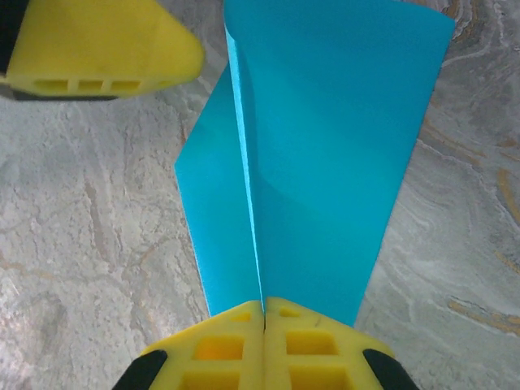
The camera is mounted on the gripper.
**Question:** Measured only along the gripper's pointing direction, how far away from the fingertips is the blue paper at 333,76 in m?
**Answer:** 0.077 meters

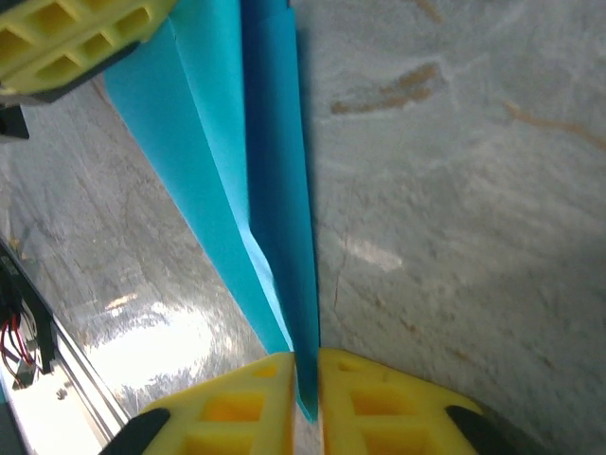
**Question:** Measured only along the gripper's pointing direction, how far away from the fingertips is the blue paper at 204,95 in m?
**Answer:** 0.036 meters

